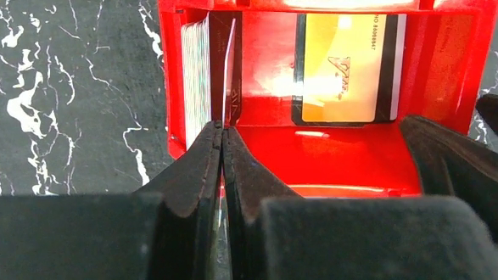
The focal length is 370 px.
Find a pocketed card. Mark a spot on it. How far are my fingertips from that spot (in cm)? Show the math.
Where the fingertips would meet: pixel (220, 132), depth: about 14.9 cm
Pocketed card: pixel (349, 44), depth: about 25.7 cm
Ahead = object depth - fingertip depth = 25.7 - 14.9 = 10.8 cm
Right of the fingertips: about 8.8 cm
Down from the fingertips: about -4.8 cm
Distance = sqrt(ahead^2 + right^2 + down^2) = sqrt(10.8^2 + 8.8^2 + (-4.8)^2) = 14.7 cm
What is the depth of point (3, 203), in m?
0.034
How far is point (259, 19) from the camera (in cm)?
25.9
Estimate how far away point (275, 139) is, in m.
0.271
